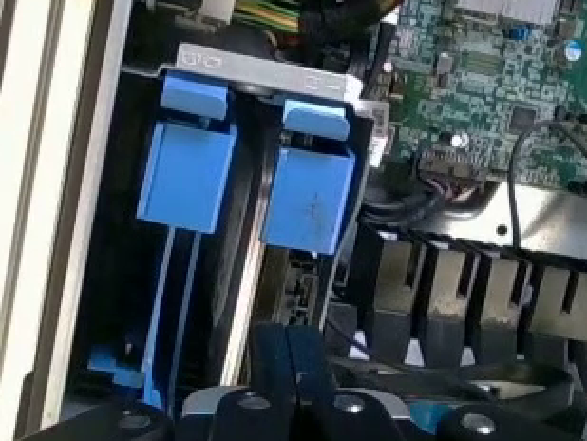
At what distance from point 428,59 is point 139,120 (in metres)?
0.184

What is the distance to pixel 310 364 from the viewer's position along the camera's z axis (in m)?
0.131

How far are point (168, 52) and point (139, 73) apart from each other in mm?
25

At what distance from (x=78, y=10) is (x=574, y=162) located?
241mm

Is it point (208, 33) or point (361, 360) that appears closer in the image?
point (208, 33)

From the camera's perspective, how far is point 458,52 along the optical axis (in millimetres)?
341

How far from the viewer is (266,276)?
0.209m

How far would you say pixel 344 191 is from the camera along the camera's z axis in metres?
0.201

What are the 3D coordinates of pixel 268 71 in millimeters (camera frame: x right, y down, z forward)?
(-6, -38, 190)

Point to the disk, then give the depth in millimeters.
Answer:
(304, 198), 199 millimeters

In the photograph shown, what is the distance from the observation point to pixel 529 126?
0.353 meters

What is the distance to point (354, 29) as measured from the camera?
0.861ft

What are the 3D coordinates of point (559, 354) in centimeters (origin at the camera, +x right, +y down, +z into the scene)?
(9.8, 4.9, 29.4)

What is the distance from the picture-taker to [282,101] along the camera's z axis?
0.639 ft

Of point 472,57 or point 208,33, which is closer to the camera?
point 208,33

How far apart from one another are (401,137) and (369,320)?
0.333 feet

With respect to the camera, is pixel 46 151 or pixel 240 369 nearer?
pixel 240 369

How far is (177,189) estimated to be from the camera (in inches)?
7.58
